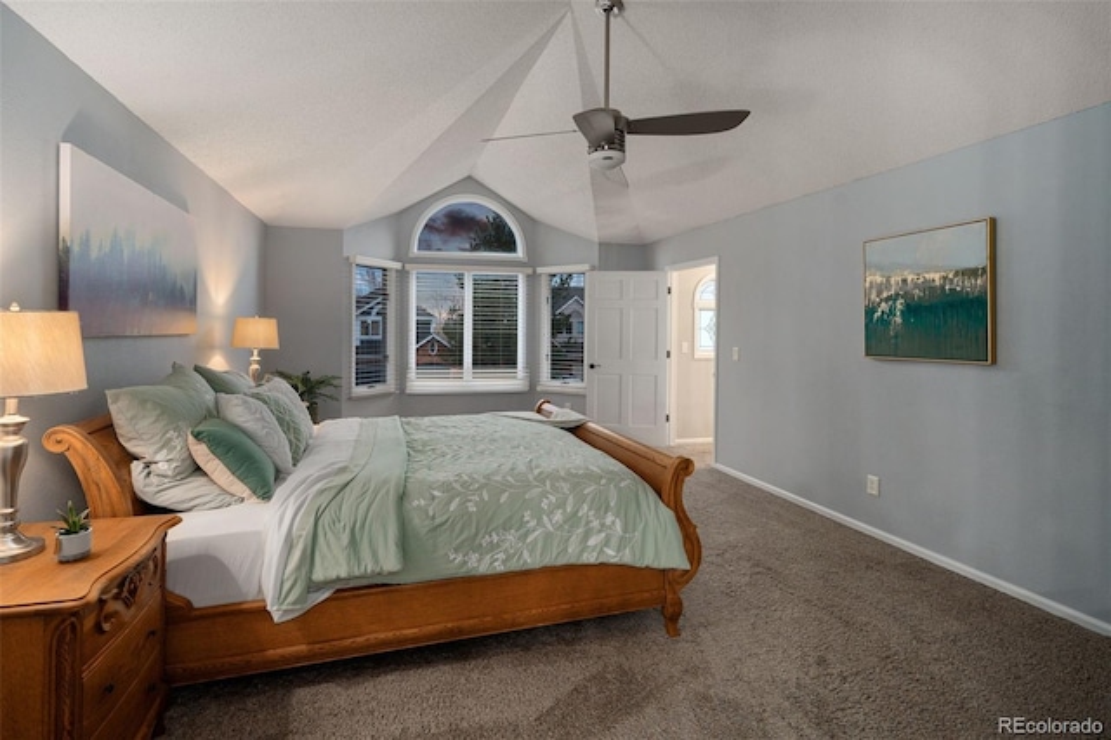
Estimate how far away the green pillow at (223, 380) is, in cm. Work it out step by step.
Edge pixels: (195, 372), (252, 381)
Physical size ≈ 28.7 cm
Size in the image = √((252 − 195)² + (381 − 372)²) = 58 px
Focal length ≈ 560 px
Depth = focal length × physical size / size in the image = 560 × 28.7 / 58 = 277.1 cm
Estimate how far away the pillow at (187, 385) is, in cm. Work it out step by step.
Edge pixels: (163, 377), (215, 414)
Physical size ≈ 28.5 cm
Size in the image = √((215 − 163)² + (414 − 377)²) = 64 px
Depth = focal length × physical size / size in the image = 560 × 28.5 / 64 = 249.4 cm
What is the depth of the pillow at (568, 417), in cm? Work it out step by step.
Edge pixels: (551, 411), (585, 423)
Physical size ≈ 22.7 cm
Size in the image = √((585 − 551)² + (423 − 411)²) = 36 px
Depth = focal length × physical size / size in the image = 560 × 22.7 / 36 = 353.1 cm
